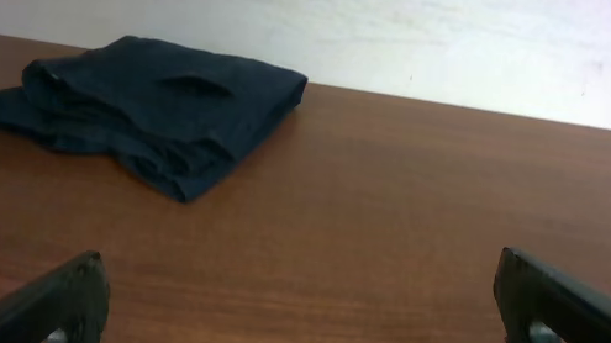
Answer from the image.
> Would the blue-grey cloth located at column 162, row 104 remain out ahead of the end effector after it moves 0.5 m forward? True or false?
false
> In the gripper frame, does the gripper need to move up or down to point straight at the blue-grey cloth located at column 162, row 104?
down
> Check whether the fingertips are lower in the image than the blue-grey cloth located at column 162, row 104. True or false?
true
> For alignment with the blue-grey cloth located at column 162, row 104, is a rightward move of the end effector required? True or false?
false
